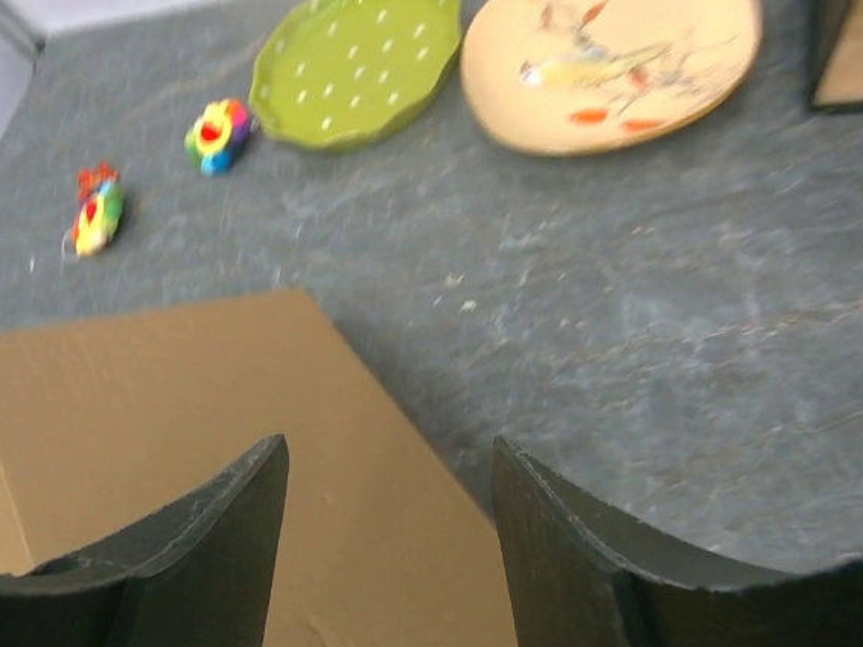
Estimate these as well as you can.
need to line the fingers up with the box seen at <836, 90>, which way, left or right?
=> right
How far forward until the jaws are level with the box seen at <836, 90>, in centimeters? Leave out the unit.
=> 27.4
Check: the cardboard seen at <61, 433> lies to the left of the end effector?
=> Yes.
